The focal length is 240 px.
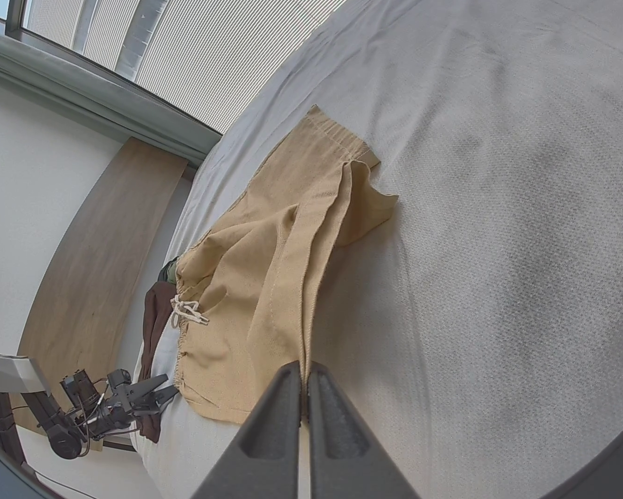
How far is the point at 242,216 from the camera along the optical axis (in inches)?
15.84

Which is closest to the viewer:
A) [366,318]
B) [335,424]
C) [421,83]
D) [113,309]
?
[335,424]

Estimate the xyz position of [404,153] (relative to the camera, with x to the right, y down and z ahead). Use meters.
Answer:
(0.080, -0.080, 0.189)

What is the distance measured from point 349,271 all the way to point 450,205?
0.09 metres

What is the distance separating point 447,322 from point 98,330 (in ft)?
3.67

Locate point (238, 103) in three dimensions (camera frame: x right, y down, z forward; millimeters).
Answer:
(-391, -790, 1151)

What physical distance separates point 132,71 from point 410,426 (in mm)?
1668

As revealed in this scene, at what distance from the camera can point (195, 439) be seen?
289mm

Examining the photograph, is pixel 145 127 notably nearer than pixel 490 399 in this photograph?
No

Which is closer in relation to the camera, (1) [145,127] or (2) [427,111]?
(2) [427,111]

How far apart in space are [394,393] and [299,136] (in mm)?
361

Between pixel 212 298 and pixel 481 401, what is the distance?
35.1 centimetres

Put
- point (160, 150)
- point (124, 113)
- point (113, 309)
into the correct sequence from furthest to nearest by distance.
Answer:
point (160, 150) > point (124, 113) > point (113, 309)

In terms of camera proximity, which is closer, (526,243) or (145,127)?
(526,243)

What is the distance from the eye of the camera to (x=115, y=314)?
2.600 ft

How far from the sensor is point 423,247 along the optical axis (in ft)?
0.50

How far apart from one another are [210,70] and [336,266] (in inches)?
51.40

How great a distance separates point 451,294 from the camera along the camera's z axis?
130 millimetres

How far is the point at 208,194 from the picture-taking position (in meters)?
0.76

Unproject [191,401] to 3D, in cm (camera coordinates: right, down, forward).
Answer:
(-18.2, 23.5, 31.4)

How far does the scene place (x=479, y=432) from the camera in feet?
0.29

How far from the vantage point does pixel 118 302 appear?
0.82 m

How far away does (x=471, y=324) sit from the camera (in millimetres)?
115
